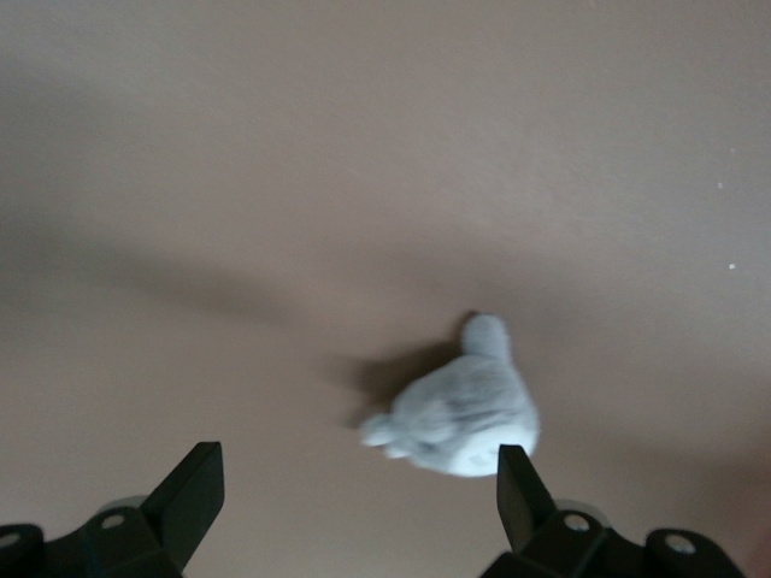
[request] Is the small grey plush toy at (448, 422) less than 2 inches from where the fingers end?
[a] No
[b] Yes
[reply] [a]
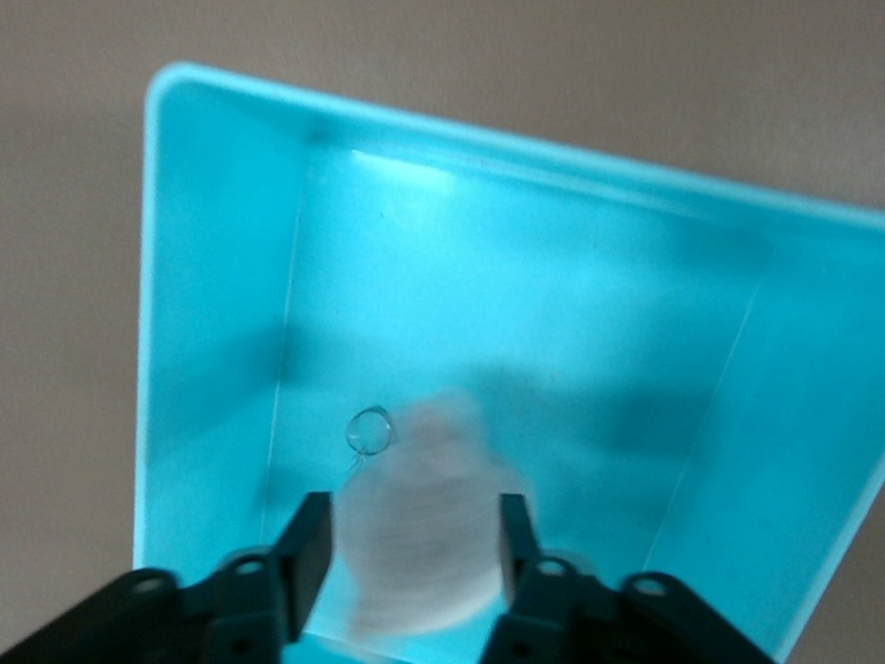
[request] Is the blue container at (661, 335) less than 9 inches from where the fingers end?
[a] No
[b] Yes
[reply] [b]
